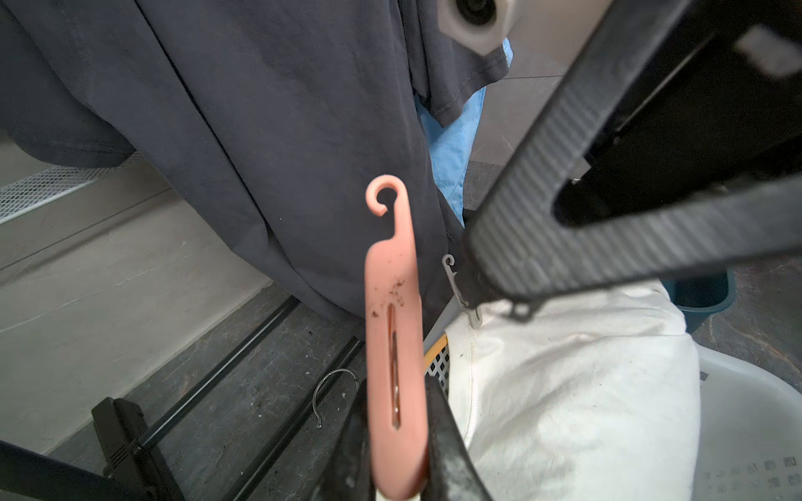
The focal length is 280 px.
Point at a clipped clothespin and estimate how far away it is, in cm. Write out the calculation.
Pixel: (394, 319)
Edge pixels: (366, 338), (422, 335)
Size in the image = sqrt((422 - 366)**2 + (338 - 335)**2) = 56 px
Actual size ~ 1.5 cm
Distance = focal length * actual size / size in the image = 280 * 1.5 / 56 = 7.5 cm
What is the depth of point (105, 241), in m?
0.401
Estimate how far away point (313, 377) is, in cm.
39.4
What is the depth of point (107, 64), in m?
0.224
